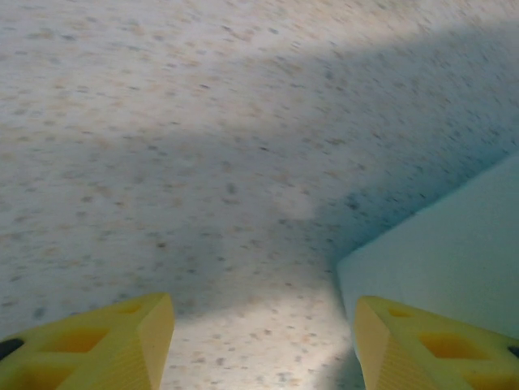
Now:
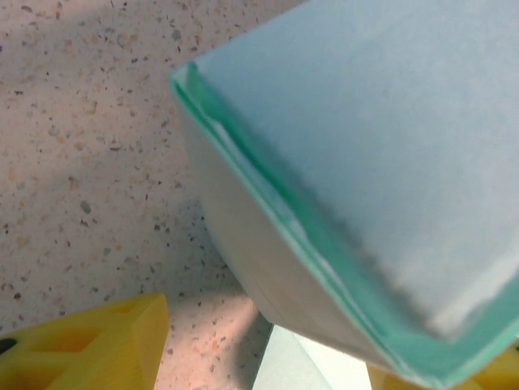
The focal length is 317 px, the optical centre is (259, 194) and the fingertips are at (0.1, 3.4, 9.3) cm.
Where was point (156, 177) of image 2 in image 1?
[290, 180]
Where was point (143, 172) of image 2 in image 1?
[282, 174]
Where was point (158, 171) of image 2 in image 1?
[293, 177]
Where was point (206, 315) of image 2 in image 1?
[304, 309]
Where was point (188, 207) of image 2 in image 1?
[310, 212]
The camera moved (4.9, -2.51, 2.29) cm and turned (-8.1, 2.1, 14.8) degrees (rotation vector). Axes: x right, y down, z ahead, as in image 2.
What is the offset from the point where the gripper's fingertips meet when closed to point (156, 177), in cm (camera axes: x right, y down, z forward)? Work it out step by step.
In image 1: (290, 180)
Lens distortion: small
With the camera's turn undone = (290, 180) rotated by (8.1, -2.1, -14.8) degrees = (268, 129)
Parallax in x = 268 - 156 = 112 px
Pixels from centre = 268 - 259 = 9 px
Depth = (focal length · move right - pixels from centre · move ahead) / parallax = (317 · 4.9 - 9 · 2.29) / 112 = (1553.3 - 20.61) / 112 = 1532.69 / 112 = 13.7 cm
Right of the camera = (x - centre x) · depth / focal length = (156 - 259) · 13.7 / 317 = -4.5 cm
Down from the camera = (y - centre y) · depth / focal length = (177 - 194) · 13.7 / 317 = -0.7 cm
Offset = (right, down, depth) - fingertips = (-4.5, -0.7, 13.7) - (0.1, 3.4, 9.3) = (-4.6, -4.1, 4.4) cm
Between the fingers? no
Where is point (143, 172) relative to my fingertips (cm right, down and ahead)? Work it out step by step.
In image 1: (282, 174)
Lens distortion: small
With the camera's turn undone = (282, 174) rotated by (8.1, -2.1, -14.8) degrees = (259, 125)
Parallax in x = 259 - 143 = 116 px
Pixels from centre = 259 - 259 = 0 px
Depth = (focal length · move right - pixels from centre · move ahead) / parallax = (317 · 4.9 - 0 · 2.29) / 116 = (1553.3 - 0) / 116 = 1553.3 / 116 = 13.4 cm
Right of the camera = (x - centre x) · depth / focal length = (143 - 259) · 13.4 / 317 = -4.9 cm
Down from the camera = (y - centre y) · depth / focal length = (172 - 194) · 13.4 / 317 = -0.9 cm
Offset = (right, down, depth) - fingertips = (-4.9, -0.9, 13.4) - (0.1, 3.4, 9.3) = (-5.0, -4.3, 4.1) cm
Between the fingers? no
